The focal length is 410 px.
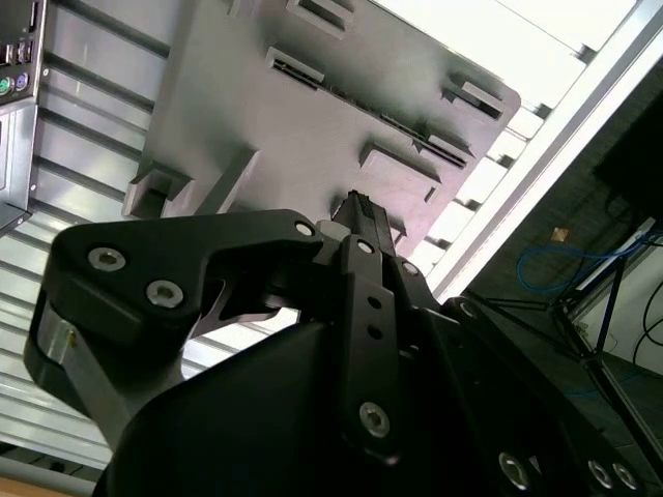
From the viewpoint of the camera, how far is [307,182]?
300 mm

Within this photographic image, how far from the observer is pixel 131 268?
7.6cm

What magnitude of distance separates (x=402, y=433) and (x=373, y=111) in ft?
0.780

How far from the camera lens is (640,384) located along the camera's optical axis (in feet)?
4.599

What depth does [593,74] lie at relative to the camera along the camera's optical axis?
0.851ft

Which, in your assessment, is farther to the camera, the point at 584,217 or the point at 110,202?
the point at 584,217

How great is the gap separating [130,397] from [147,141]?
0.263 m

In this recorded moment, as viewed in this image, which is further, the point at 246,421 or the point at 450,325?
the point at 450,325

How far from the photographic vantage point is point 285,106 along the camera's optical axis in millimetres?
272

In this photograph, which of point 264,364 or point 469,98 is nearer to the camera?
point 264,364

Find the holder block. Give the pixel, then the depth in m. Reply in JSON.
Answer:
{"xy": [343, 103], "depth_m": 0.270}

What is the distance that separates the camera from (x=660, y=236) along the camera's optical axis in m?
1.029

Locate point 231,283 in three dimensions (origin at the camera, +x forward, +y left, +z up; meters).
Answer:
(0.108, 0.026, -0.010)

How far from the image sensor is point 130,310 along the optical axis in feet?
0.226

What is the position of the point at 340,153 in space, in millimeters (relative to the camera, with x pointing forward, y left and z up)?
(288, -7, 64)

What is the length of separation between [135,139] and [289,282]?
9.47 inches

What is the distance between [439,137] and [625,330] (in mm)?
1339

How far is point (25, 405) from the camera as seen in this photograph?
45.9 cm
